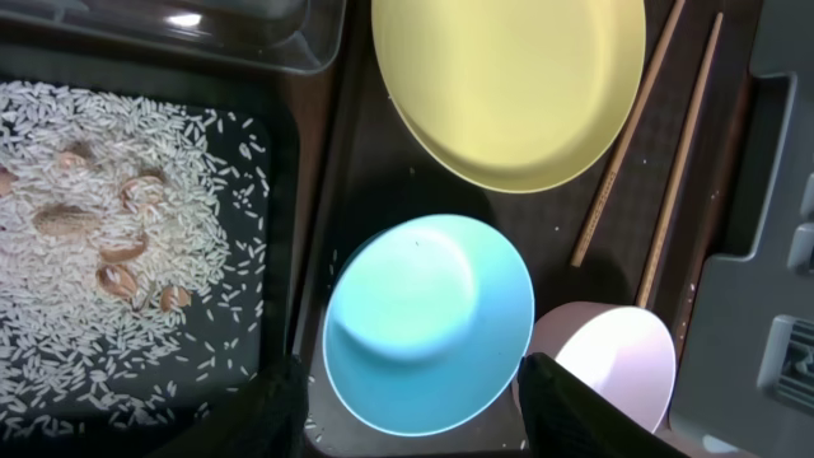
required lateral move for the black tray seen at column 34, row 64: left
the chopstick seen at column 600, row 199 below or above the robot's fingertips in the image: above
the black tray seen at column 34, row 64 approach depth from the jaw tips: 11.6 cm
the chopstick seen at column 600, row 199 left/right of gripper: right
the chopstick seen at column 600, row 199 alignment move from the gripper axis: right: 13.7 cm / down: 3.8 cm
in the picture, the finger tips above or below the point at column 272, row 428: above
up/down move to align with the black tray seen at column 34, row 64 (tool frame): up: 5.9 cm
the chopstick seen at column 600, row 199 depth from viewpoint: 29.6 cm
